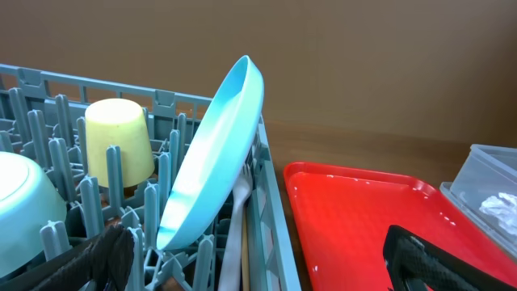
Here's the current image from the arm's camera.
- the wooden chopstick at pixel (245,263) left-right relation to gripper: left
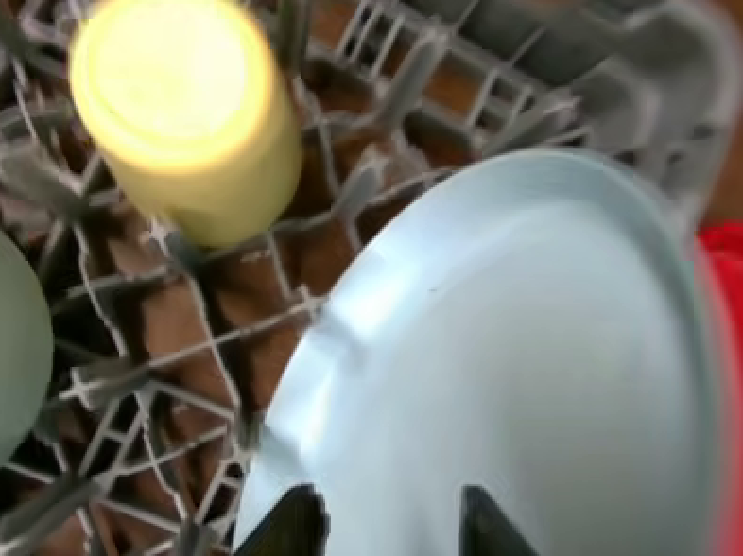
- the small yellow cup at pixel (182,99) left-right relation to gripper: left
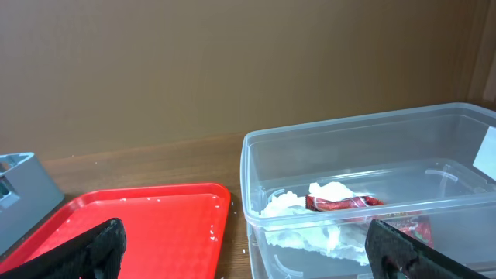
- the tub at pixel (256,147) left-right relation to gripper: right
